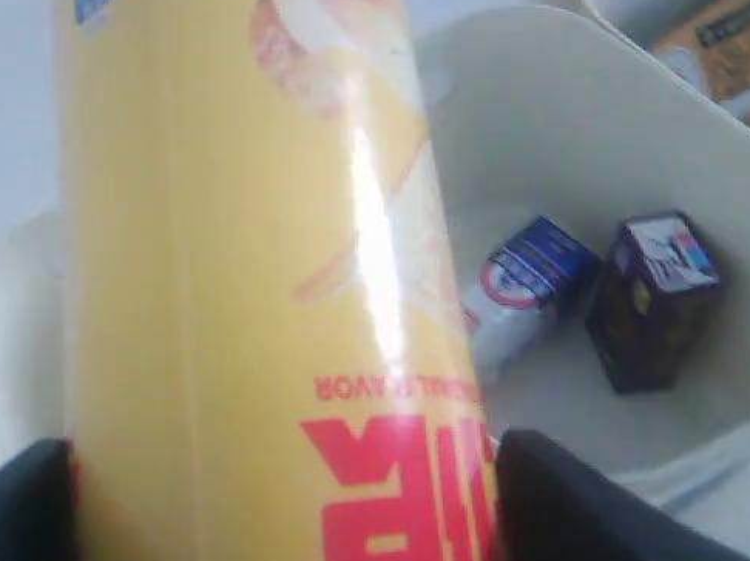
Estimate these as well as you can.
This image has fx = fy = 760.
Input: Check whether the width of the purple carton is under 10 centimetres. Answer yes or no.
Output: yes
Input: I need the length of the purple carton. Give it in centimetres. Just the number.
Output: 10.1
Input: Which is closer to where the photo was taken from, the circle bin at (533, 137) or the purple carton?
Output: purple carton
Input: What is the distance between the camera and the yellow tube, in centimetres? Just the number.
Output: 8.3
